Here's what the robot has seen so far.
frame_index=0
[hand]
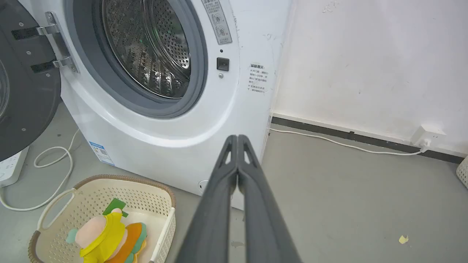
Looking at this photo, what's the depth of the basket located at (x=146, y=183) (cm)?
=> The basket located at (x=146, y=183) sits about 50.1 cm away.
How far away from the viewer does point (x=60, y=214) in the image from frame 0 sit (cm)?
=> It's about 44.0 cm away.
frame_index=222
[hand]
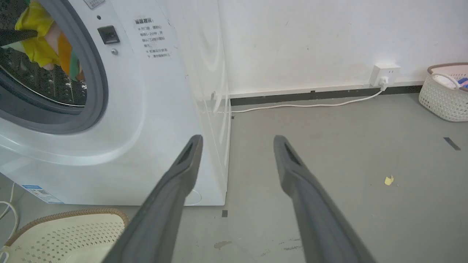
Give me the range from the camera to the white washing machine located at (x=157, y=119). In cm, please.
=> The camera is 30.4 cm from the white washing machine located at (x=157, y=119).
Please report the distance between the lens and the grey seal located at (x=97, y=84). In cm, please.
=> 28.3 cm or so.
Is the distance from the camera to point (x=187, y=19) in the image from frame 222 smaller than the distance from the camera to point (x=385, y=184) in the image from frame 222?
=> yes
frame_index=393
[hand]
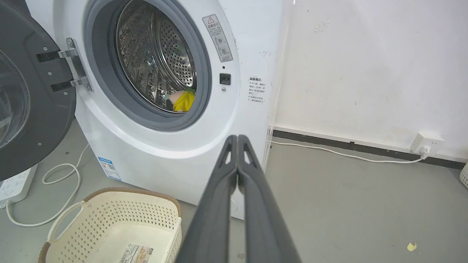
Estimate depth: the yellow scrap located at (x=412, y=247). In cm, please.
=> That's 52.3 cm.
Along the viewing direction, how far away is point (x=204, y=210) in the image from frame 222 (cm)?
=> Approximately 53.7 cm.
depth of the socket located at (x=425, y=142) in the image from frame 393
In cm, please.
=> Close to 74.5 cm.
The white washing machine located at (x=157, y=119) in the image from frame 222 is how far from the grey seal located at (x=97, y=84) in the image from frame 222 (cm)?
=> Roughly 10.8 cm.
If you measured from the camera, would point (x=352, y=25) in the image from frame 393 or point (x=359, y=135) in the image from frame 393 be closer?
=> Point (x=352, y=25) in the image from frame 393 is closer.
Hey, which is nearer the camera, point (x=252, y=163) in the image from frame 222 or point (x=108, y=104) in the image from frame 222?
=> The nearer one is point (x=108, y=104) in the image from frame 222.
